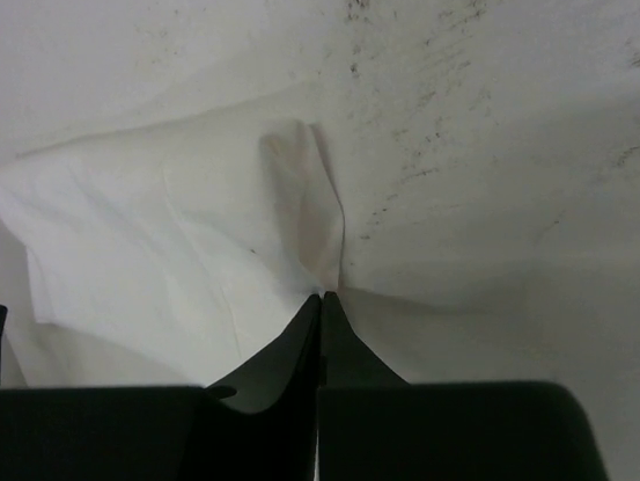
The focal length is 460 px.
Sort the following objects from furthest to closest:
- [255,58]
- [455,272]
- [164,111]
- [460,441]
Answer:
[164,111] → [255,58] → [455,272] → [460,441]

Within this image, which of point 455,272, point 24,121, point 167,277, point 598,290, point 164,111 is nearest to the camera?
point 598,290

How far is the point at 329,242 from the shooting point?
0.151 meters

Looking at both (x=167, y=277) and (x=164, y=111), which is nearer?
(x=164, y=111)

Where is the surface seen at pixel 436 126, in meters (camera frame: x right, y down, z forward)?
(0.029, -0.029, 0.114)

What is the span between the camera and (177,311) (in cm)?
24.1

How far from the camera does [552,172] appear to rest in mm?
98

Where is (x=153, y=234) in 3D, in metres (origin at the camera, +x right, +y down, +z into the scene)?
(-0.081, -0.003, 0.225)

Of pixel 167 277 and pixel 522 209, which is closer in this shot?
pixel 522 209

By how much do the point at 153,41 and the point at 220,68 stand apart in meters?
0.044

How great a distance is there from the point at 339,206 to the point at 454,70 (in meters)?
0.054

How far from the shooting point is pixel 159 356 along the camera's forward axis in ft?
0.913

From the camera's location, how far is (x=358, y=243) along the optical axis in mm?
143

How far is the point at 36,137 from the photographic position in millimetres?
313

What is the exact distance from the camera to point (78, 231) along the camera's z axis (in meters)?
0.286

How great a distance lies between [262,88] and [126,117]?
9.9 cm

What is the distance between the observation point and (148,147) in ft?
0.681

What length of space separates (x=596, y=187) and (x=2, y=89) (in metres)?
0.383

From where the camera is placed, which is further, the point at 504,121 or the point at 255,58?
the point at 255,58

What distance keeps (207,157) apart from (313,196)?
0.050 metres

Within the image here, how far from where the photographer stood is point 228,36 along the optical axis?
0.155 m

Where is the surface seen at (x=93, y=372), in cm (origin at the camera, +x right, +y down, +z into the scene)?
(-19.5, 11.3, 39.6)

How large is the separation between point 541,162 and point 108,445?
9.8 cm
